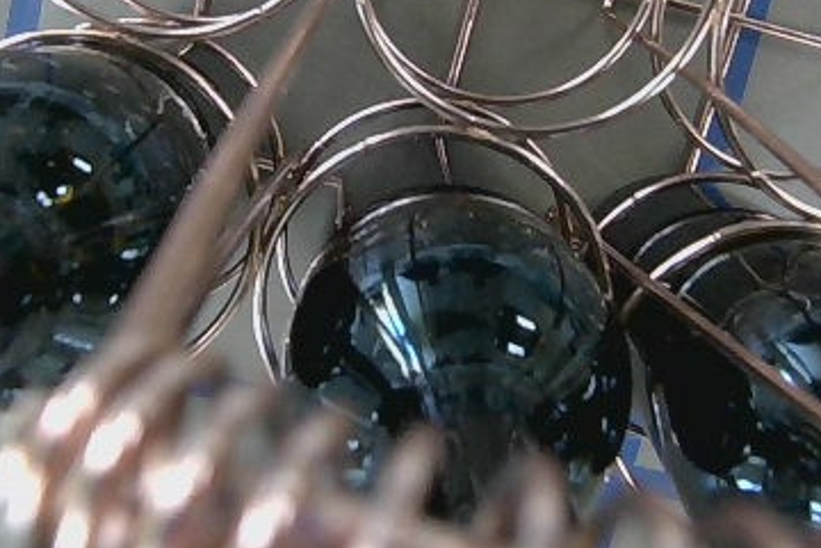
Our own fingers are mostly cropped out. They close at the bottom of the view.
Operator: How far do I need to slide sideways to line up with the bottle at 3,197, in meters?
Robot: 0.077m to the left
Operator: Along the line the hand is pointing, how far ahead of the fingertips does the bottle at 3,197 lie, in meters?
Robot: 0.017m
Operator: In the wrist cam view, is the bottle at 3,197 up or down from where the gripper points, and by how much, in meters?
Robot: 0.050m up
